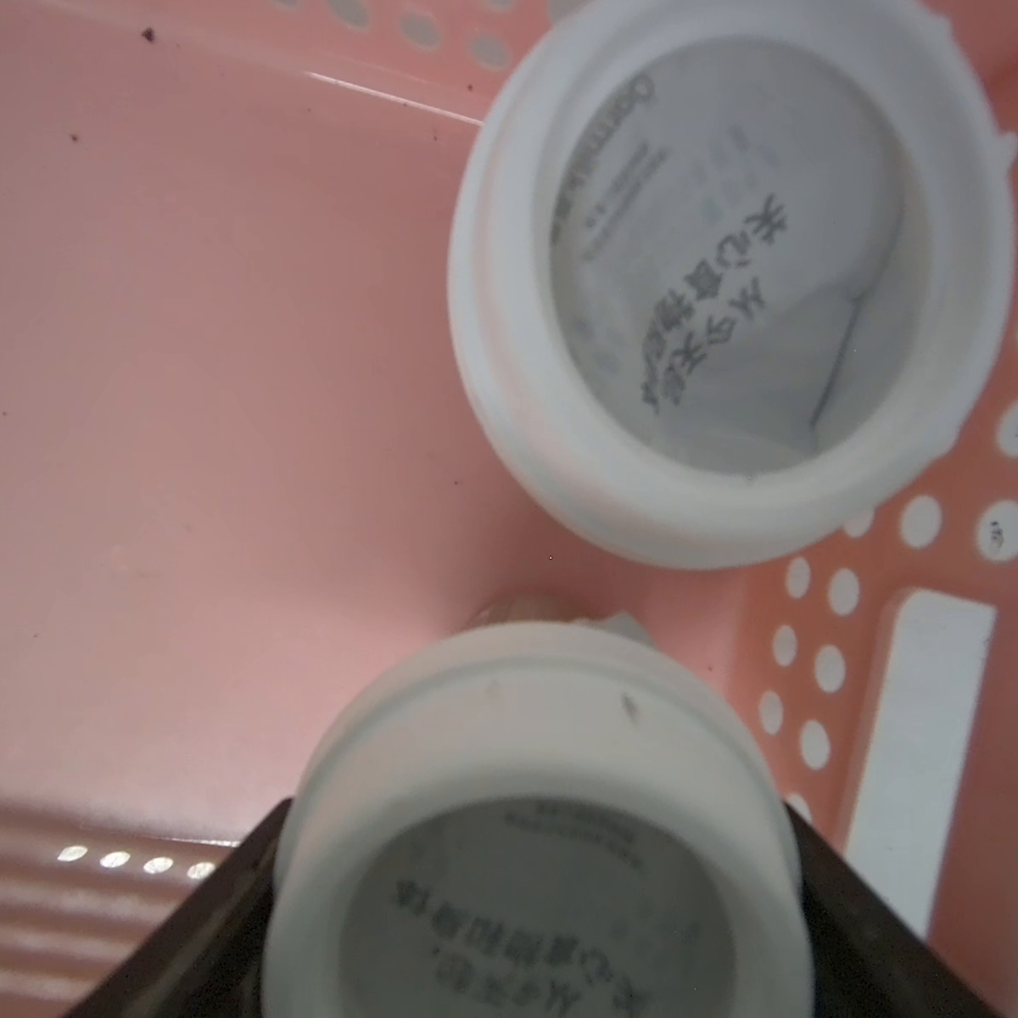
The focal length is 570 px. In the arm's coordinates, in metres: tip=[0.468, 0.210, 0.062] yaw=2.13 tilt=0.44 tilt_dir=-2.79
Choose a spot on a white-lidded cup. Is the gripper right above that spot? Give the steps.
White-lidded cup: pixel (735, 231)
Where the gripper would land: (500, 711)
Error right in the image ≈ 0.026 m
Error up in the image ≈ 0.085 m
Image right, in the arm's axes = (cos(yaw), sin(yaw)) = (cos(2.13), sin(2.13)) = (-0.531, 0.848)
Image up, in the arm's axes = (-sin(yaw), cos(yaw)) = (-0.848, -0.531)
Move = error right × image right + error up × image up = 0.026 × (-0.531, 0.848) + 0.085 × (-0.848, -0.531) = (-0.086, -0.023) m
New position = tip + move = (0.468, 0.210) + (-0.086, -0.023) = (0.382, 0.187) m
Distance to move = √((-0.086)² + (-0.023)²) = 0.089 m
Lined up (within 0.02 m)? 0.089 ≥ 0.02, so no
